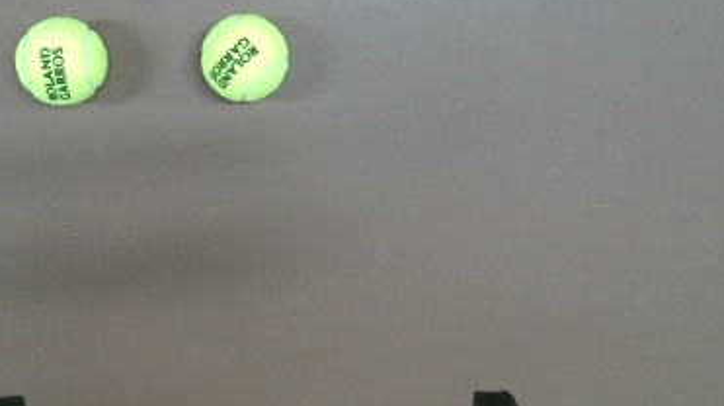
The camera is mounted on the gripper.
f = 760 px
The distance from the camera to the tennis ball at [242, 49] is 56.4cm.
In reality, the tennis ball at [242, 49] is 6.5cm wide.
